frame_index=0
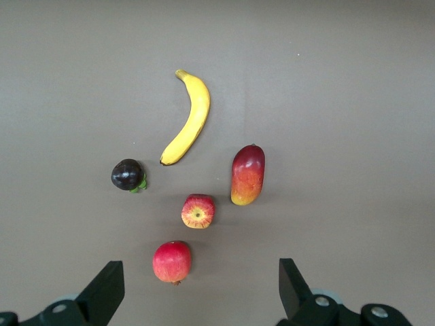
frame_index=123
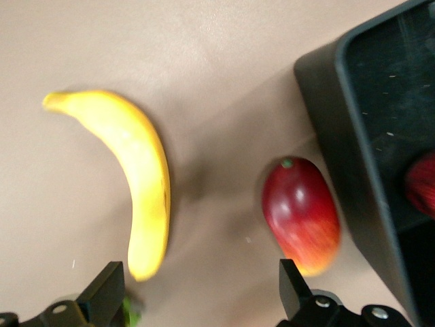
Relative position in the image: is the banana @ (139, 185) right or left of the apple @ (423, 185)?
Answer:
Left.
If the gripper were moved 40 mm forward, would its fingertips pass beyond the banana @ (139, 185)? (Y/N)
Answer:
N.
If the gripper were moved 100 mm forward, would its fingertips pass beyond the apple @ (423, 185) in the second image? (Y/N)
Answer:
Y.
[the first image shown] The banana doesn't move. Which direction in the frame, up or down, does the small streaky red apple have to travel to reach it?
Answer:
Up.
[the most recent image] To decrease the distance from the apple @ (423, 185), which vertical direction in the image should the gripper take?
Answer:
Up.
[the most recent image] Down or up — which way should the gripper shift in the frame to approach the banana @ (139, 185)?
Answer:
Up.
